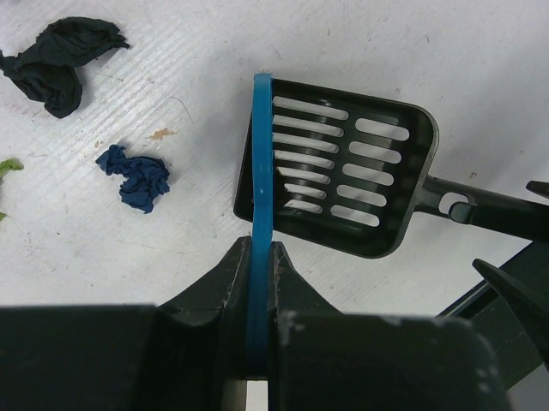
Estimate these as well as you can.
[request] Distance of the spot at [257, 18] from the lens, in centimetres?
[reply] 20.3 cm.
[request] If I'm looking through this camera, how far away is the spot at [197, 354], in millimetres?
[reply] 49 mm.
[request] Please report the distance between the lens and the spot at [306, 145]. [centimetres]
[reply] 23.6 cm.
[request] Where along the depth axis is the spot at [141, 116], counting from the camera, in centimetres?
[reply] 20.8 cm.
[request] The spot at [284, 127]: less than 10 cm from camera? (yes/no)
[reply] No.
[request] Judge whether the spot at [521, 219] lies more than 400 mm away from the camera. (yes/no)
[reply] No.
